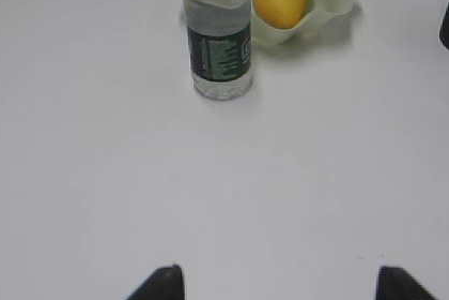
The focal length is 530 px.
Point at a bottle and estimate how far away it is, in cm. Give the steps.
Position in the image: (218, 32)
Endpoints: (184, 13), (250, 11)
Apparent size = √((250 − 184)² + (13 − 11)²) = 66 px
Actual size ≈ 5.7 cm
Depth = focal length × actual size ÷ apparent size = 530 × 5.7 ÷ 66 = 45.8 cm
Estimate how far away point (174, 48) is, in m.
0.57
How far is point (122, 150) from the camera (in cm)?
47.0
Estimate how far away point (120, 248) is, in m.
0.40
